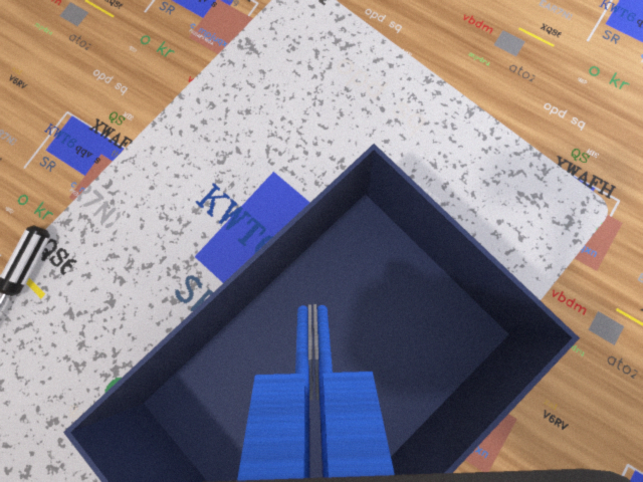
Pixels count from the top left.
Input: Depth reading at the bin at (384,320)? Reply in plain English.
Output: It's about 297 millimeters away.
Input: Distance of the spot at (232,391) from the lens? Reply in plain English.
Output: Its depth is about 292 millimeters.
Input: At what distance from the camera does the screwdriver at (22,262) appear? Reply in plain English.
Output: 302 millimeters or so.
